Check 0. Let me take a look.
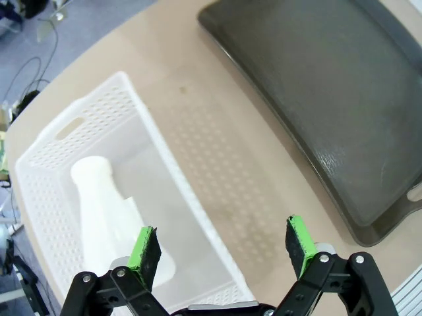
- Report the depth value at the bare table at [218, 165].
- Around 0.294 meters.
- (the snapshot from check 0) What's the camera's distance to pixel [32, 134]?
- Around 0.350 meters.
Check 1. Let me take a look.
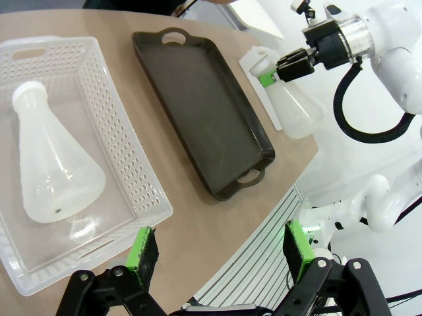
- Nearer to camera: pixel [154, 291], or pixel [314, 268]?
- Pixel [314, 268].
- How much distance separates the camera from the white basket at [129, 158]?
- Around 0.312 meters.
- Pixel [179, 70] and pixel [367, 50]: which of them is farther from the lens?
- Pixel [179, 70].
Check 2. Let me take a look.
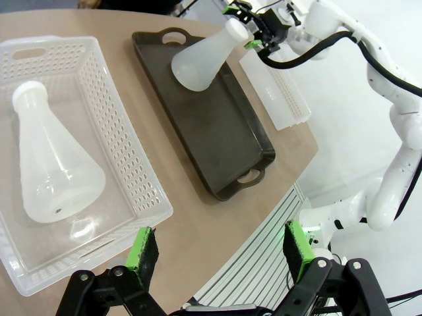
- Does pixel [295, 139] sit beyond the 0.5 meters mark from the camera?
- Yep.
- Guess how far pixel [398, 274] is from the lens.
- Around 1.346 meters.
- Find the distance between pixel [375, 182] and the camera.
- Around 0.775 meters.
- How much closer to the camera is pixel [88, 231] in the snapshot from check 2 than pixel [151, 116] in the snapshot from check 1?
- 0.143 meters.
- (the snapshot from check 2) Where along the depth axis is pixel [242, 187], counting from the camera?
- Around 0.496 meters.
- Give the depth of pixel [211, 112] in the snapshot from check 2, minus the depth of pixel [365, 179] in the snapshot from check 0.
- 0.280 meters.
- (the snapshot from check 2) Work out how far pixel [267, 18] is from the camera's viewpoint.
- Around 0.463 meters.
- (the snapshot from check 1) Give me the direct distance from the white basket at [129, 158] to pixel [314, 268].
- Around 0.276 meters.
